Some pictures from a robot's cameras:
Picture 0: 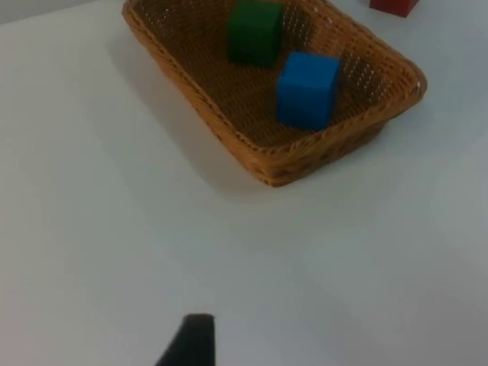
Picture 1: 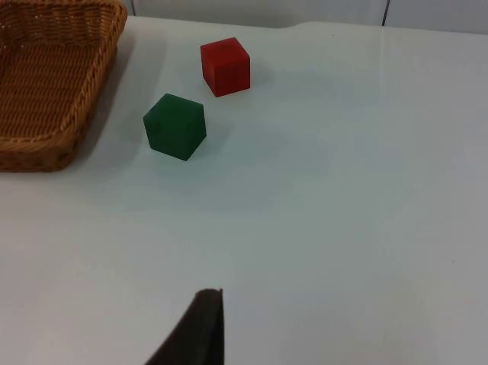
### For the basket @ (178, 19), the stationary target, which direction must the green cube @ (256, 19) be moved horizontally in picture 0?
Left.

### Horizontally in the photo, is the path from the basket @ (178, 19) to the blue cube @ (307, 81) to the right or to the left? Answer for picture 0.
Right.

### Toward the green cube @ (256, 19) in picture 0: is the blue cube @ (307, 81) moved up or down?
Up.

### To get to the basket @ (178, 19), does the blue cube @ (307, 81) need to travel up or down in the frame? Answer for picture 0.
Up.

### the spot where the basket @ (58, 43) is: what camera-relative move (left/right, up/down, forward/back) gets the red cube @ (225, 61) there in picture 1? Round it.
Left: 24 cm, up: 5 cm and forward: 10 cm.

